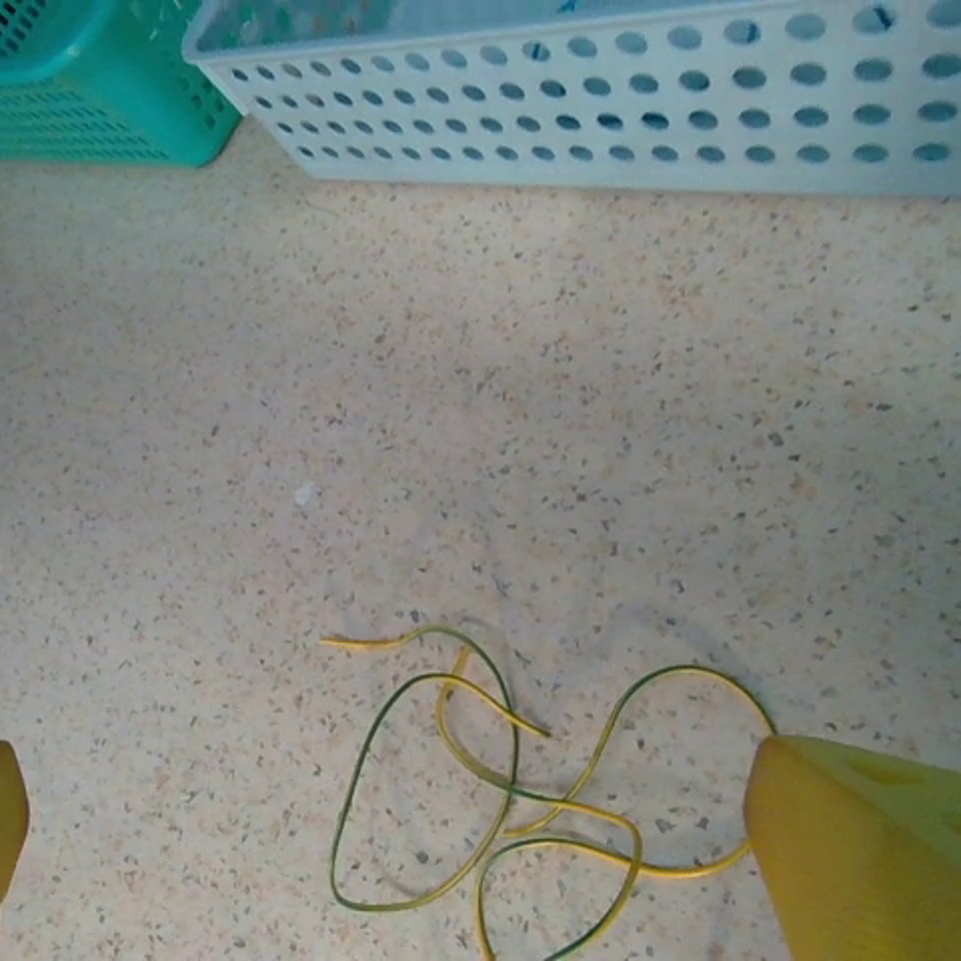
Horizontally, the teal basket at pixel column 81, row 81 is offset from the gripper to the left.
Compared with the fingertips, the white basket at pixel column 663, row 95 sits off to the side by 84 mm right.
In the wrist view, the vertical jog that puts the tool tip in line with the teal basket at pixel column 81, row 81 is 82 mm up.
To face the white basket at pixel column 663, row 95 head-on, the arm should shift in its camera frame up.
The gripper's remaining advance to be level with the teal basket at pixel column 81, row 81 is 322 mm.
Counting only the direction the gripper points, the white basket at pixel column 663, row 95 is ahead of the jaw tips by 190 mm.
